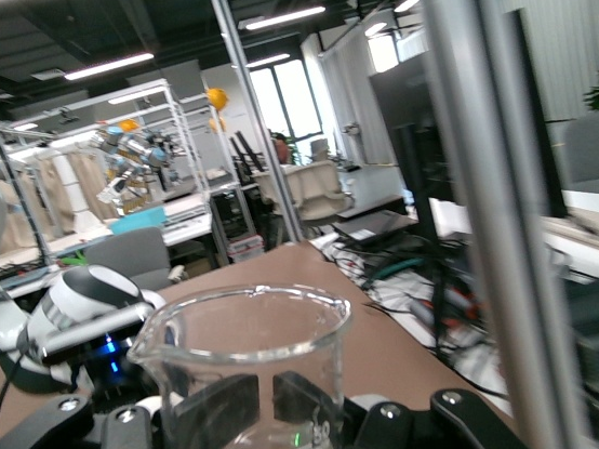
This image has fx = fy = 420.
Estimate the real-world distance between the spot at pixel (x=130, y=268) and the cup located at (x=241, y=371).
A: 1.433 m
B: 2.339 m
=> B
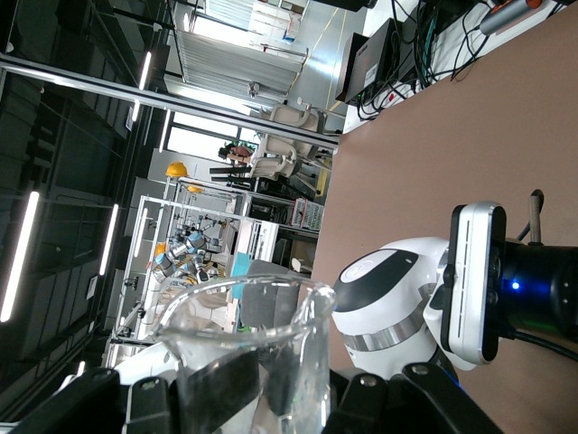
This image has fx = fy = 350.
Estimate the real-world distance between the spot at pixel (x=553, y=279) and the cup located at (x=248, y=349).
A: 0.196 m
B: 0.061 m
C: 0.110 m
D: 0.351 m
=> A
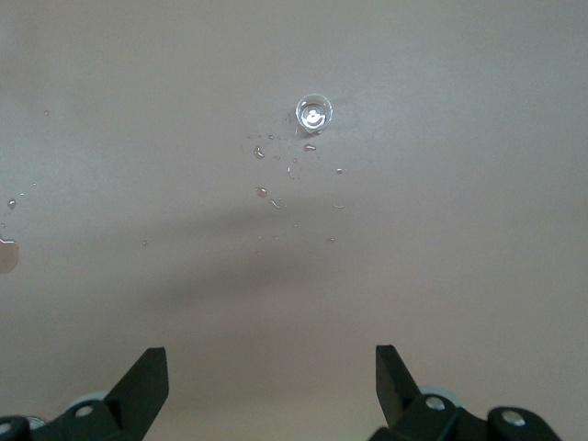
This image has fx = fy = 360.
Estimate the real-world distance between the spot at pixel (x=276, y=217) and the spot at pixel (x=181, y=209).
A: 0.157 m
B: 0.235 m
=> A
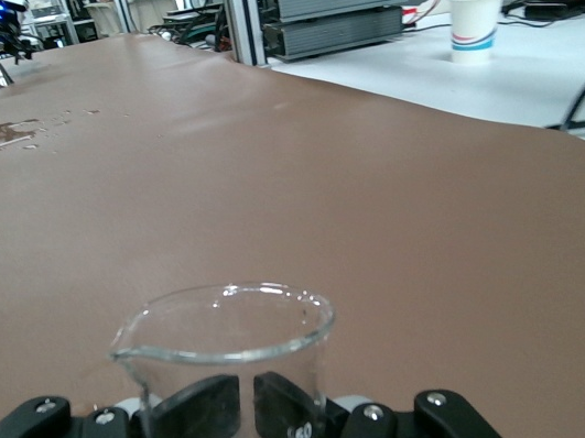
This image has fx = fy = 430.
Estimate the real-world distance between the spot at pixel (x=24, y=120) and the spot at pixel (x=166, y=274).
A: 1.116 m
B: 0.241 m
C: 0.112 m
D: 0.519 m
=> D
